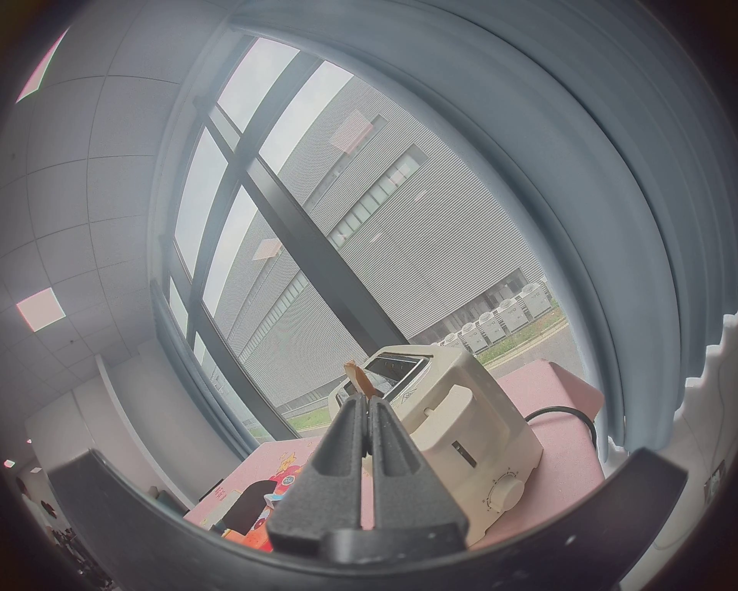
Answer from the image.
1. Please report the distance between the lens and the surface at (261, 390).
About 144.8 cm.
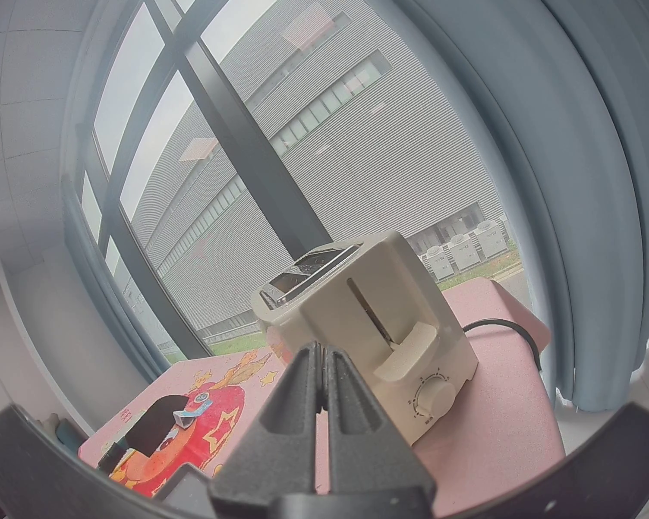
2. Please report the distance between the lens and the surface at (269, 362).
About 45.2 cm.
